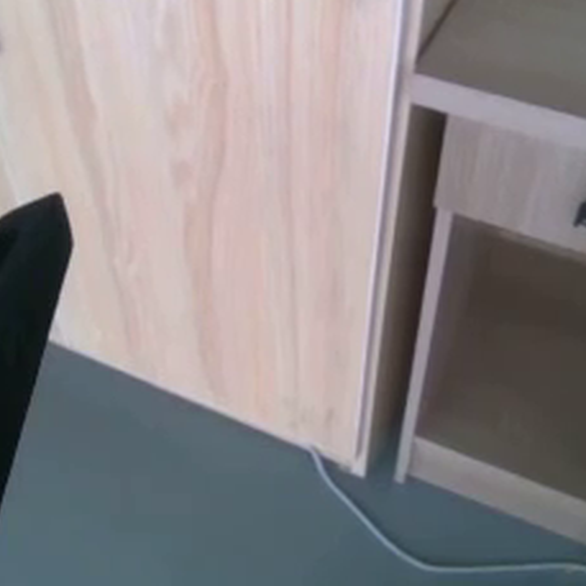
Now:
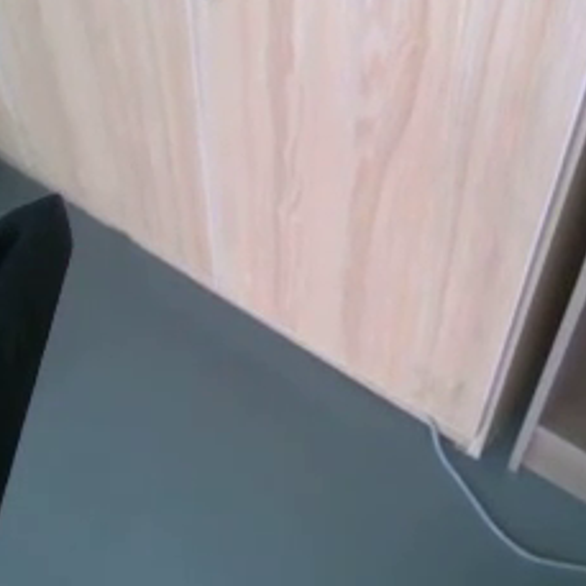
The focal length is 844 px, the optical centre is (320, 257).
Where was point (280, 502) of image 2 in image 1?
[167, 561]
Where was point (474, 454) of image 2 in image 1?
[359, 472]
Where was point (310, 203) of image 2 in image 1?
[145, 251]
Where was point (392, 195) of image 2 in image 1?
[224, 235]
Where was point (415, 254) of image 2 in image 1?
[260, 290]
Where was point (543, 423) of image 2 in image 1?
[420, 434]
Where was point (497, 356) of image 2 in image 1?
[360, 379]
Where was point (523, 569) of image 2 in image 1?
[422, 581]
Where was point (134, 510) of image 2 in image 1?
out of view
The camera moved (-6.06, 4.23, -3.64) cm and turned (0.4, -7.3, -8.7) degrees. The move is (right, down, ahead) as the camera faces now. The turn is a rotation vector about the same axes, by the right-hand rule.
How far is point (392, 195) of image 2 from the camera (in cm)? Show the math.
Match in image 1: (224, 235)
Lens distortion: small
With the camera's turn undone = (224, 235) rotated by (-0.4, 7.3, 8.7) degrees = (335, 235)
Disparity in x = 335 - 392 = -57 px
Pixels from centre = 335 - 320 = 15 px
Depth = (focal length * move right - pixels from centre * move ahead) / disparity = (844 * (-6.06) - 15 * (-3.64)) / (-57) = (-5114.64 - (-54.6)) / (-57) = -5060.04 / (-57) = 88.8 cm
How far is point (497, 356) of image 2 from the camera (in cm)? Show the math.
Match in image 1: (360, 379)
Lens distortion: small
With the camera's turn undone = (360, 379) rotated by (-0.4, 7.3, 8.7) degrees = (449, 400)
Disparity in x = 449 - 497 = -48 px
Pixels from centre = 449 - 320 = 129 px
Depth = (focal length * move right - pixels from centre * move ahead) / disparity = (844 * (-6.06) - 129 * (-3.64)) / (-48) = (-5114.64 - (-469.56)) / (-48) = -4645.08 / (-48) = 96.8 cm
